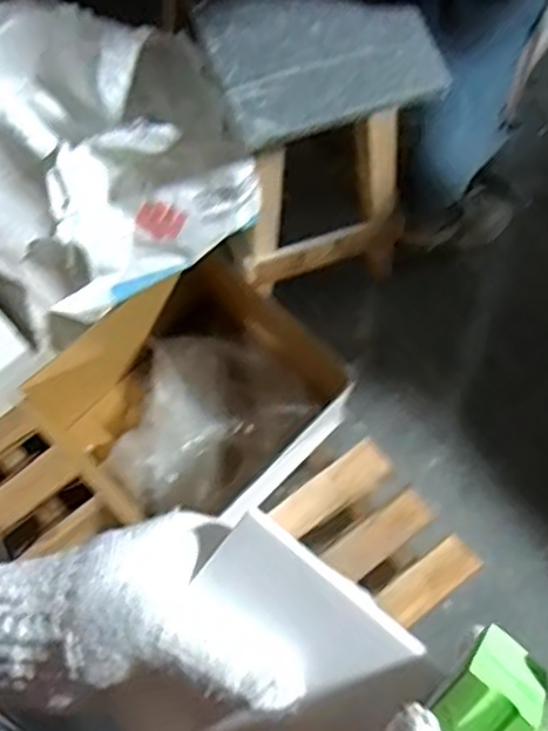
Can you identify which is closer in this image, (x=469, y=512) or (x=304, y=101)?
(x=304, y=101)

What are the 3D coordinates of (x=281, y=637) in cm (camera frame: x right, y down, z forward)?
(0.3, 10.9, 31.3)

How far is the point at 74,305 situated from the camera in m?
1.051

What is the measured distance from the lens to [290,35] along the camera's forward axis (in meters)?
0.889

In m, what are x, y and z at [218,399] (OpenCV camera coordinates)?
(-0.093, 0.057, 1.319)

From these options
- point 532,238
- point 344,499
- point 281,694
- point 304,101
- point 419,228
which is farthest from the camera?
point 532,238

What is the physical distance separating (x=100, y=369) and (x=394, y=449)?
53.8 centimetres

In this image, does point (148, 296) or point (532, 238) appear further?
point (532, 238)

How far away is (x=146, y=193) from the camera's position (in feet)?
3.297

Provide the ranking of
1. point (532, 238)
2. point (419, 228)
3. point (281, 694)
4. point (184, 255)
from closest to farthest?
point (281, 694) → point (184, 255) → point (419, 228) → point (532, 238)

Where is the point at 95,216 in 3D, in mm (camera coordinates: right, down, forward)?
(-223, -187, 980)

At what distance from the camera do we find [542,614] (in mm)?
1312

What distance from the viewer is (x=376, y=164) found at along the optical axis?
1090 mm

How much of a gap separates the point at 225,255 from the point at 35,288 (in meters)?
0.285

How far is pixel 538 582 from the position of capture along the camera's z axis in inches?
52.01

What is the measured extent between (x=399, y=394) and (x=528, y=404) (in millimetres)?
241

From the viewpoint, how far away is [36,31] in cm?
92.9

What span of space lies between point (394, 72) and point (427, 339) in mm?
606

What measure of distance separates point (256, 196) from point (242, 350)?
0.294m

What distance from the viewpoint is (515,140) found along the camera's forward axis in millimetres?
1513

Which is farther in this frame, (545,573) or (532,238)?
(532,238)

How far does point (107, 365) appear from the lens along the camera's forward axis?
126.7 centimetres

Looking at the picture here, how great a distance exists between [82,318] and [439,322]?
635 mm
